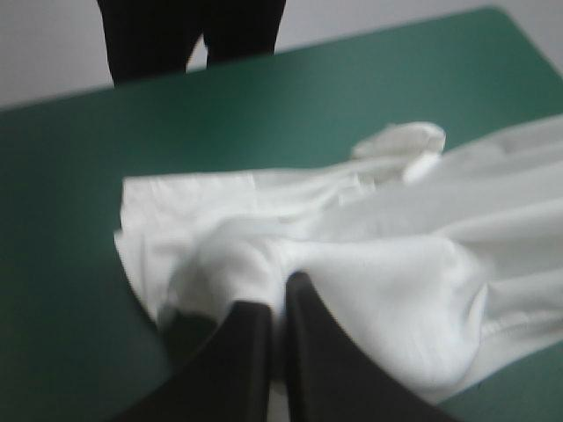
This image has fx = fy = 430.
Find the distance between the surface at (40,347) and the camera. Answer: 441 mm
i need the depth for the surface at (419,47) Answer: 677 mm
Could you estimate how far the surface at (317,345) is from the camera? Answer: 80 mm
